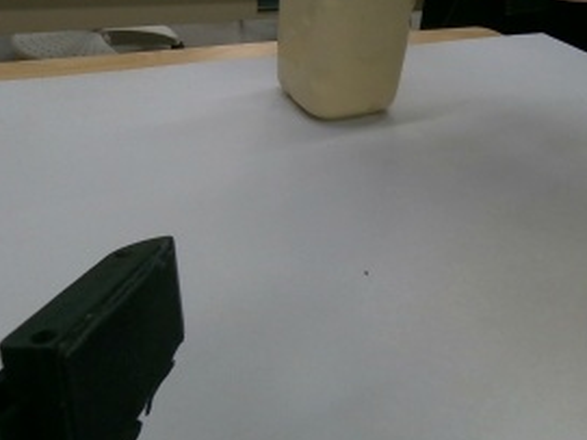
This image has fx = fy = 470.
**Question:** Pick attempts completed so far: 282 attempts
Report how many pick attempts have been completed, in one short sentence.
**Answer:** So far, 282 pick attempts have been completed.

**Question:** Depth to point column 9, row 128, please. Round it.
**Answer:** 0.33 m.

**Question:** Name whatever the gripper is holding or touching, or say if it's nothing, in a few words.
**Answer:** Nothing that can be seen

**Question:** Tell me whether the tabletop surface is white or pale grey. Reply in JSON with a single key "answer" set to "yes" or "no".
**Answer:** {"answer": "yes"}

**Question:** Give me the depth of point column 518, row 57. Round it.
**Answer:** 0.53 m.

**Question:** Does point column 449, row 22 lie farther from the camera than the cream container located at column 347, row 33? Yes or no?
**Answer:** Yes.

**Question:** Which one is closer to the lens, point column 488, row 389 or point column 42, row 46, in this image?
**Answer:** Point column 488, row 389.

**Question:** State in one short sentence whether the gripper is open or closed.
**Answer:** Only one dark finger is clearly in view, so I can't tell whether the gripper is open or closed.

